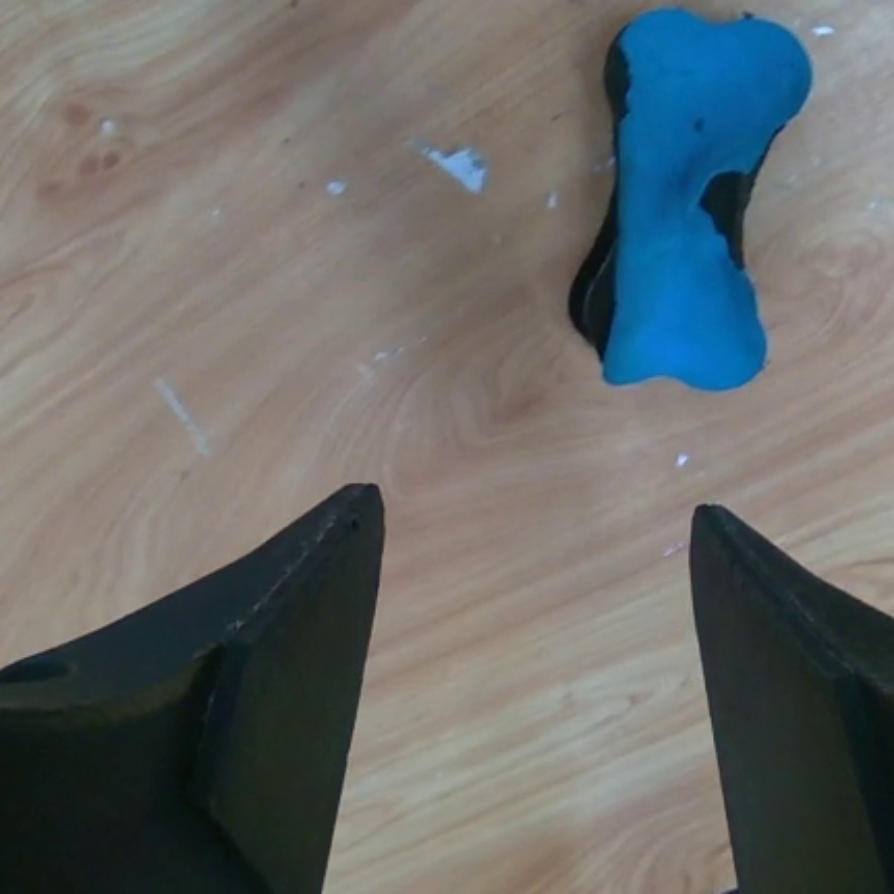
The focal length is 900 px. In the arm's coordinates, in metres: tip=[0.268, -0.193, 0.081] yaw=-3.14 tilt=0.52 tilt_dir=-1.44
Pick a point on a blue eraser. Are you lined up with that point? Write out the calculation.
Blue eraser: pixel (708, 84)
Where the gripper would land: (560, 386)
Error right in the picture ≈ 0.027 m
Error up in the picture ≈ 0.068 m
Picture right, in the arm's axes = (cos(yaw), sin(yaw)) = (cos(-3.14), sin(-3.14)) = (-1.000, -0.002)
Picture up, in the arm's axes = (-sin(yaw), cos(yaw)) = (0.002, -1.000)
Move = error right × picture right + error up × picture up = 0.027 × (-1.000, -0.002) + 0.068 × (0.002, -1.000) = (-0.027, -0.068) m
Goal = tip + move = (0.268, -0.193) + (-0.027, -0.068) = (0.241, -0.261) m
Distance to move = √((-0.027)² + (-0.068)²) = 0.073 m
Lined up (within 0.02 m)? 0.073 ≥ 0.02, so no
